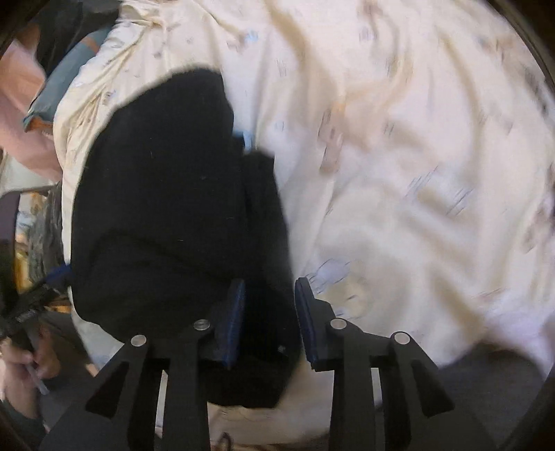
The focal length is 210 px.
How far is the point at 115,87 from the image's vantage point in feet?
1.13

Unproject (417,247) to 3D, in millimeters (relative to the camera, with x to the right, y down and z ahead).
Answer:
(115, 13, 137)

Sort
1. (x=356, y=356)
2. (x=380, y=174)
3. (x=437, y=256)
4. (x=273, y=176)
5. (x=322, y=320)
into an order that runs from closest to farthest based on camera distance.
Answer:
1. (x=356, y=356)
2. (x=322, y=320)
3. (x=437, y=256)
4. (x=380, y=174)
5. (x=273, y=176)

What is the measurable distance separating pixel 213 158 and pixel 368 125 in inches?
5.96

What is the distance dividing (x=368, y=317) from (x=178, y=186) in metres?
0.20

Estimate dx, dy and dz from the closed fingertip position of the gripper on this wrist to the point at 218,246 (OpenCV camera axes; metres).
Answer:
(-0.042, -0.023, 0.040)

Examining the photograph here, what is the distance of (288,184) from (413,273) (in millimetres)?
135

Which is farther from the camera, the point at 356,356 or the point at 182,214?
the point at 182,214

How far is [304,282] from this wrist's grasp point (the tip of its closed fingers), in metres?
0.03

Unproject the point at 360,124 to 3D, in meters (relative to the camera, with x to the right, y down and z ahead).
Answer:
(0.088, -0.102, 0.174)

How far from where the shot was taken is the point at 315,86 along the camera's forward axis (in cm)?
19.7

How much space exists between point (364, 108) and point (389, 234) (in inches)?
5.03

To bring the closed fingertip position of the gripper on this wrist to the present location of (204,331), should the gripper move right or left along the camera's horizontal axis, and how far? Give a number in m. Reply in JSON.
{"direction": "left", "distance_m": 0.027}

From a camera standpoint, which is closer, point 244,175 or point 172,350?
point 172,350

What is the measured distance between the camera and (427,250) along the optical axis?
0.435 ft

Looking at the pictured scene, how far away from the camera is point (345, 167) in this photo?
175 mm

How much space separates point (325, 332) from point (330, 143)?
6.65 inches

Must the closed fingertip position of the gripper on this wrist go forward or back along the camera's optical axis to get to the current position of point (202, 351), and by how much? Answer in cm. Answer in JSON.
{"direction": "back", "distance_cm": 6.1}

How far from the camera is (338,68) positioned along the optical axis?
0.19 metres

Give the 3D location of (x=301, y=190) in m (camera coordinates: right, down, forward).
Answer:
(0.029, -0.036, 0.190)

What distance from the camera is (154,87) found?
0.725 feet

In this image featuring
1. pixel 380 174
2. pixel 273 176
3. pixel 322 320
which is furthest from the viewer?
pixel 273 176

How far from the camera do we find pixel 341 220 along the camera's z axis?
0.17 m

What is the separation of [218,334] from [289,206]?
13.6 centimetres

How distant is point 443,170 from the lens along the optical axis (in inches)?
4.98

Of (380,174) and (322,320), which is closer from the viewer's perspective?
(322,320)

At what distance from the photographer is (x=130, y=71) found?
34.1 cm
